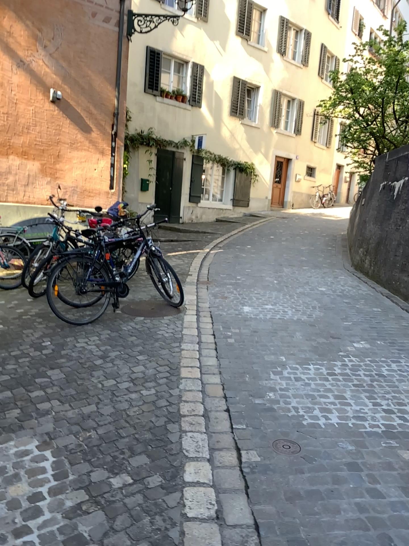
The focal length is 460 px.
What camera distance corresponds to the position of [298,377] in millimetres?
3582

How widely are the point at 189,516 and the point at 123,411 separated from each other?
3.29 ft

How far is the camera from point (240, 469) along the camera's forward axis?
237cm

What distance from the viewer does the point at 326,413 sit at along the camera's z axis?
3.01 metres

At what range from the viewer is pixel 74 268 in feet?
15.6

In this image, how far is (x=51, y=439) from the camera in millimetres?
2533

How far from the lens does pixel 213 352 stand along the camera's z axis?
4.00m

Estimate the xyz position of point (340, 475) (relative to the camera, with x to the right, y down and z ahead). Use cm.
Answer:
(70, 105, 236)

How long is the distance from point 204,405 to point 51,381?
1141 mm

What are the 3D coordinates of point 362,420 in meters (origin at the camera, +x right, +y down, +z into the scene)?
(1.01, 0.96, 2.94)

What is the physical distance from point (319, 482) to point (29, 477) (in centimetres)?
142

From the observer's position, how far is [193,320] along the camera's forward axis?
4836 millimetres

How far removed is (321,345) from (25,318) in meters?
3.03

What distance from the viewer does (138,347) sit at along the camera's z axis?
3.97 meters

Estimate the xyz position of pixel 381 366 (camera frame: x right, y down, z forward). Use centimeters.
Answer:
(148, 80, 384)

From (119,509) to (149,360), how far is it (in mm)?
1731

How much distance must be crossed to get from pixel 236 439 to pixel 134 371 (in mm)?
1117

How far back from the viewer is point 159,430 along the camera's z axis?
8.61 feet
